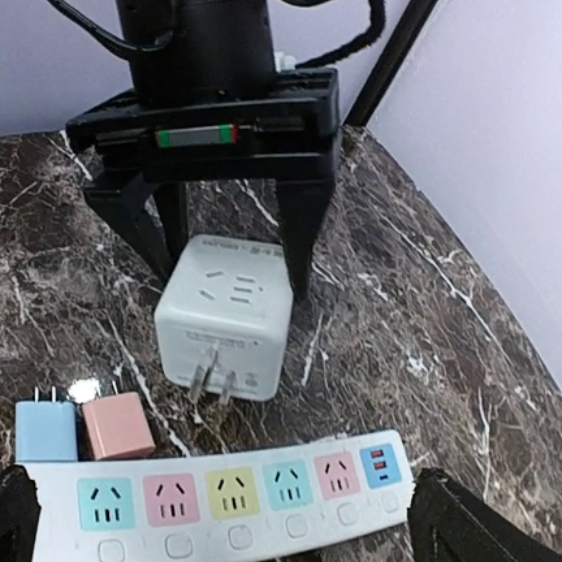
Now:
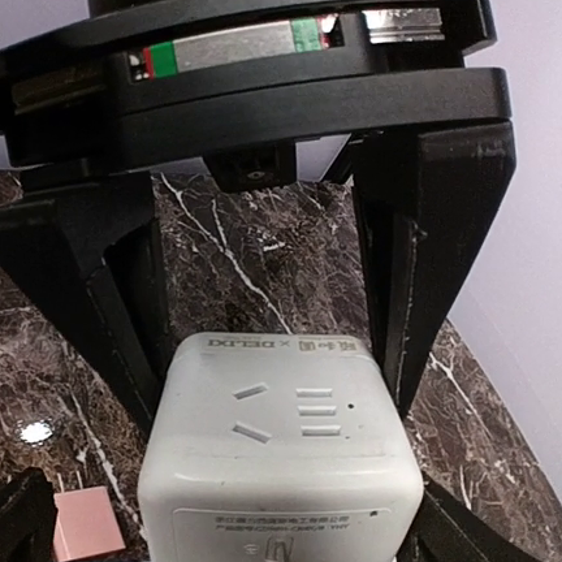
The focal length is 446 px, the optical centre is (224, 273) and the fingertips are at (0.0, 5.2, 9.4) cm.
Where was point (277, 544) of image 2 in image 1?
[214, 350]
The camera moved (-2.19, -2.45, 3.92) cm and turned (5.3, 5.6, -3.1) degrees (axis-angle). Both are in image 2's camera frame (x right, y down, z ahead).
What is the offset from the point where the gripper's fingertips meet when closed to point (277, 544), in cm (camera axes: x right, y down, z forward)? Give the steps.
In image 1: (214, 350)
Lens distortion: too large to triangulate
Depth ≈ 7.8 cm
Right of the camera ≈ 1.1 cm
Down from the camera ≈ 5.4 cm
Offset = (right, down, depth) - fingertips = (1.1, 5.4, 7.8) - (0.0, 5.2, 9.4) = (1.1, 0.2, -1.6) cm
Between the fingers? yes
